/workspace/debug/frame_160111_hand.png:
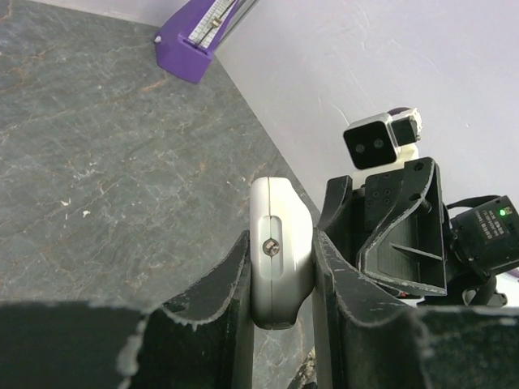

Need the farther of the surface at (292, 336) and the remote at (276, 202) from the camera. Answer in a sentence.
From the camera's viewpoint, the farther of the surface at (292, 336) and the remote at (276, 202) is the surface at (292, 336).
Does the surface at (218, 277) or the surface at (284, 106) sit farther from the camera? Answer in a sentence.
Of the two, the surface at (218, 277) and the surface at (284, 106), the farther is the surface at (284, 106).
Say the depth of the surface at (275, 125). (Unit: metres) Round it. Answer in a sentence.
The surface at (275, 125) sits 0.87 m from the camera.
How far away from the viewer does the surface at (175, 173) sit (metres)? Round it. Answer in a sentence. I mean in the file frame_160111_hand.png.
In camera coordinates, the surface at (175, 173) has a depth of 0.58 m.
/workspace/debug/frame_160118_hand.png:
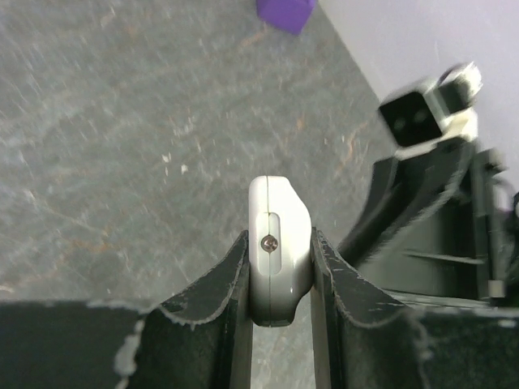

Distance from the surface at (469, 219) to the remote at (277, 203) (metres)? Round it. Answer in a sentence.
From the remote at (277, 203) to the surface at (469, 219) it is 0.14 m.
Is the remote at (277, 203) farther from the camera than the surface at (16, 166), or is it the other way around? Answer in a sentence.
When the remote at (277, 203) and the surface at (16, 166) are compared by camera distance, the farther is the surface at (16, 166).
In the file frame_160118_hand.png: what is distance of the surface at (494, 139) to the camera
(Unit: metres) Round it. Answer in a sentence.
The picture puts the surface at (494, 139) at a depth of 0.64 m.
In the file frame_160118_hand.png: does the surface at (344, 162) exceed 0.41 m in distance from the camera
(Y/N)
Y.
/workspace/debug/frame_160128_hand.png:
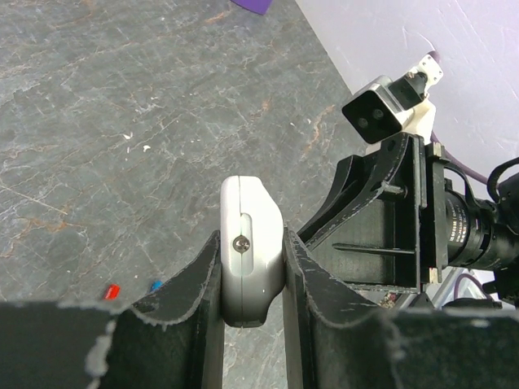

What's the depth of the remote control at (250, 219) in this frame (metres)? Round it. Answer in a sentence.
The remote control at (250, 219) has a depth from the camera of 0.11 m.
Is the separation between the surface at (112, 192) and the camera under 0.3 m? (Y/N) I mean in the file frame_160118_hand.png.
N.
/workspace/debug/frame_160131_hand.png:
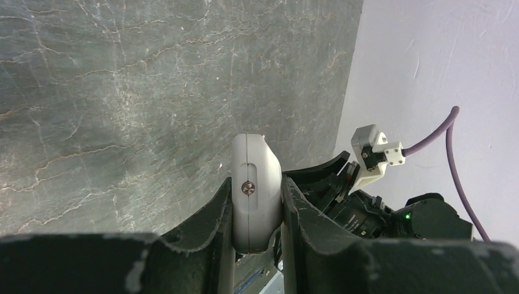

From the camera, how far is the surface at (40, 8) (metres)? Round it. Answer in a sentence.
The distance between the camera and the surface at (40, 8) comes out to 0.14 m.
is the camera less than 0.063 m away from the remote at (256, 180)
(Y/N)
N.
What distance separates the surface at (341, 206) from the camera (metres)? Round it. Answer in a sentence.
The camera is separated from the surface at (341, 206) by 0.34 m.
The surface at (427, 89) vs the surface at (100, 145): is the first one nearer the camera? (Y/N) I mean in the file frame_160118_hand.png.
Y.
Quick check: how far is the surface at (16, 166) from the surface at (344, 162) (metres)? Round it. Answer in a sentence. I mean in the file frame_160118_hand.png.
Measured point to point, the surface at (16, 166) and the surface at (344, 162) are 0.46 m apart.
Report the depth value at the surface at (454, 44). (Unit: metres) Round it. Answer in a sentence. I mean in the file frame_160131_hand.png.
The estimated depth of the surface at (454, 44) from the camera is 0.68 m.
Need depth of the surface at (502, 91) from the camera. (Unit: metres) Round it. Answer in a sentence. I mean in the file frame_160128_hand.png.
From the lens, the surface at (502, 91) is about 0.61 m away.
